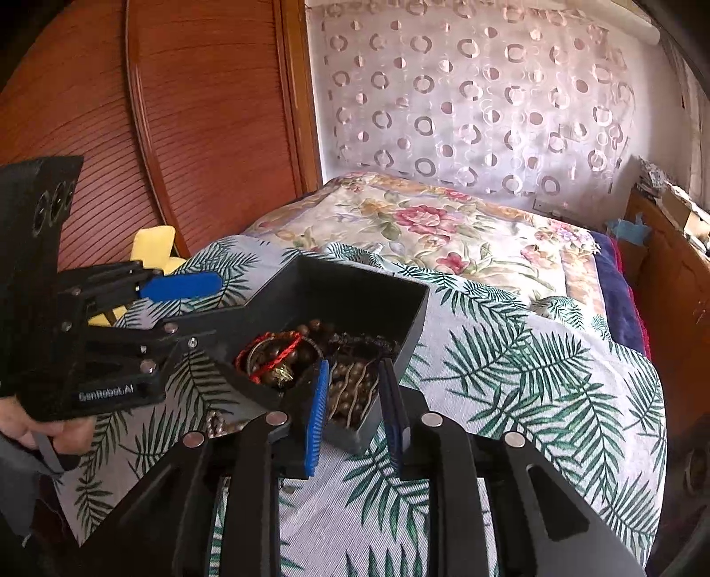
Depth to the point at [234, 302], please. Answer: About 29.8 centimetres
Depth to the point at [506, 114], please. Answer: About 125.2 centimetres
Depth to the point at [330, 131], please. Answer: About 192.5 centimetres
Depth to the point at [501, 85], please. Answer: About 113.9 centimetres
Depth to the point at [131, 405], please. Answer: About 7.5 centimetres
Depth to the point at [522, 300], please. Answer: About 63.9 centimetres
